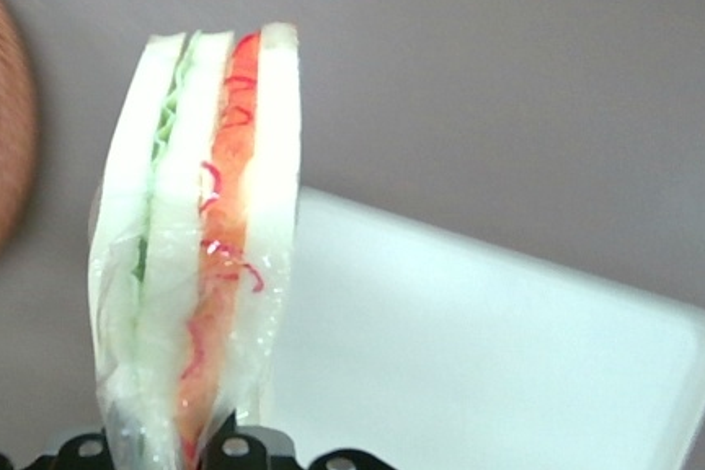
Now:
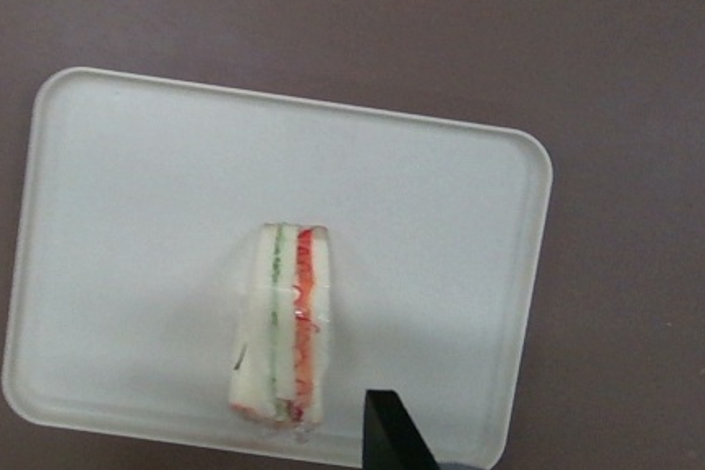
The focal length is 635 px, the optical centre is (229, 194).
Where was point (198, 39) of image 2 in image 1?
[429, 180]
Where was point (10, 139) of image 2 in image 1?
hidden
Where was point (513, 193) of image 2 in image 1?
[686, 367]
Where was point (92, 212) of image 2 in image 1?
[298, 323]
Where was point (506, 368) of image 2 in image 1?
out of view
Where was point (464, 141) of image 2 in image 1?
[652, 313]
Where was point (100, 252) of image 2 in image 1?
[298, 359]
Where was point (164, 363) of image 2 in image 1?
hidden
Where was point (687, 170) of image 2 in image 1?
out of view
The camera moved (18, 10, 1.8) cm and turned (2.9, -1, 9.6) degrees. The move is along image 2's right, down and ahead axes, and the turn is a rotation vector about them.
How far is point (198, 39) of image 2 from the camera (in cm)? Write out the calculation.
In image 1: (429, 180)
Lens distortion: small
With the camera's turn undone = (429, 180) rotated by (-2.9, 1, -9.6) degrees = (438, 178)
Shift in x = 438 - 198 = 240 px
Pixels from centre = 438 - 229 = 209 px
Depth = (focal length * move right - pixels from centre * move ahead) / shift = (635 * 18 - 209 * 1.8) / 240 = (11430 - 376.2) / 240 = 11053.8 / 240 = 46.1 cm
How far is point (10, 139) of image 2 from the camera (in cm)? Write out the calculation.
In image 1: hidden, so can't triangulate
Depth by eye: about 46.3 cm
